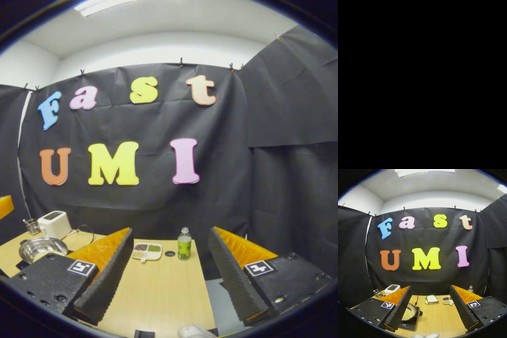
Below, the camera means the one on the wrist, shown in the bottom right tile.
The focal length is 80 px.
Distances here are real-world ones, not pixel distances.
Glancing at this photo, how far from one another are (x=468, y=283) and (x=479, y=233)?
0.798 metres

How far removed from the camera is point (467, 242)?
81.0 centimetres

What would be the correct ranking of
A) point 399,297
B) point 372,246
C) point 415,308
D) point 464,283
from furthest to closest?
point 372,246
point 464,283
point 415,308
point 399,297

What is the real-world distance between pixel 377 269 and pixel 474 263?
1288mm

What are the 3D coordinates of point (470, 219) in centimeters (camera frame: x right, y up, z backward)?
(69.3, 59.0, -83.6)

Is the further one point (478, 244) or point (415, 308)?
point (478, 244)

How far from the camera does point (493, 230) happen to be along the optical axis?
0.586m

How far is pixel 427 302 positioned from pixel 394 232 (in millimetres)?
1013

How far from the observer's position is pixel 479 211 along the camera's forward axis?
0.832 meters

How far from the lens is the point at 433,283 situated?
82.3 cm

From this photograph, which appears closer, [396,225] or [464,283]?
[464,283]

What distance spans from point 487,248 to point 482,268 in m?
0.319

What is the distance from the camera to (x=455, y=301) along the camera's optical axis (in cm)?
9.3

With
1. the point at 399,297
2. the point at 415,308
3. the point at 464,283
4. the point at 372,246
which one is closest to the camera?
the point at 399,297

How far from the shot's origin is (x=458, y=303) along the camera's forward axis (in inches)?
3.02

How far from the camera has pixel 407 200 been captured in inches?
38.36

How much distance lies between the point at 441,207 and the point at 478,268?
1134 mm

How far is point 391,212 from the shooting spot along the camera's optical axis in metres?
0.955

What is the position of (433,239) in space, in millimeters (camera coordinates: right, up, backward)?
(134, 188, -878)

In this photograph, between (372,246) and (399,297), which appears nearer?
(399,297)

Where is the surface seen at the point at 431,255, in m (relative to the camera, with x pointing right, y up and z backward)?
(0.109, -0.023, -0.861)

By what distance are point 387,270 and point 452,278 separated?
2.717ft

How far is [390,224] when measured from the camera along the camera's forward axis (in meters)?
0.936
